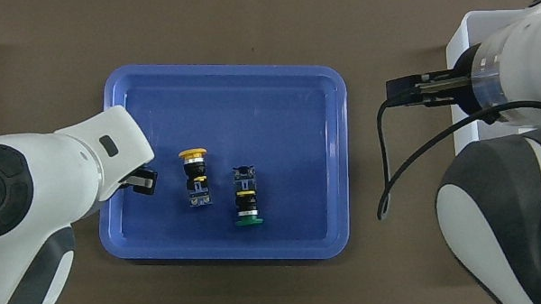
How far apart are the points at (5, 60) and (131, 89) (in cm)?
18.8
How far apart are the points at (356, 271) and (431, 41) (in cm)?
35.0
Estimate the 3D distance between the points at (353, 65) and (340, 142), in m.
0.121
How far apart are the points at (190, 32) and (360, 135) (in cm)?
28.9
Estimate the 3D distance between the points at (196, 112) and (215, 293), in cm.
25.8
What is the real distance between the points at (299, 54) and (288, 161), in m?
0.157
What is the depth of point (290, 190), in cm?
87.8
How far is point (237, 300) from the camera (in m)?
0.853
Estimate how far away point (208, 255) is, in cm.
84.3
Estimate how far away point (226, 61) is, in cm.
89.8
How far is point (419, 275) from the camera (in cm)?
86.0
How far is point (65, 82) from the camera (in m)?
0.893
